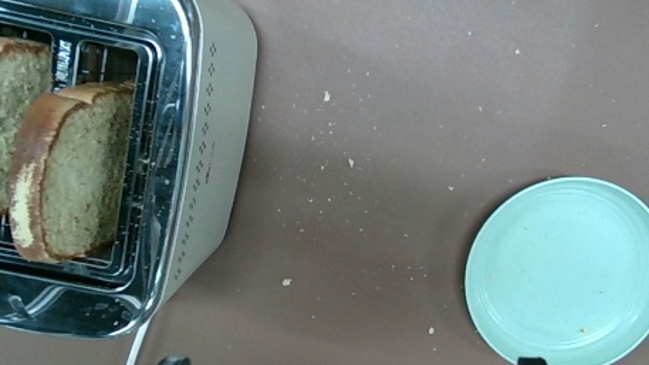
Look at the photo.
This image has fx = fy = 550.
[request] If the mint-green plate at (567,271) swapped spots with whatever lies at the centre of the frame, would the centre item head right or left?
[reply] Right.
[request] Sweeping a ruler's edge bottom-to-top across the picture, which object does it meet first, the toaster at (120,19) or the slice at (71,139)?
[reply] The slice.
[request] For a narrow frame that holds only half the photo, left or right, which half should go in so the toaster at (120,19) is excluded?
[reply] Right.
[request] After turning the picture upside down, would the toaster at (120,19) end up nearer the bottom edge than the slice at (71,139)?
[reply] Yes.
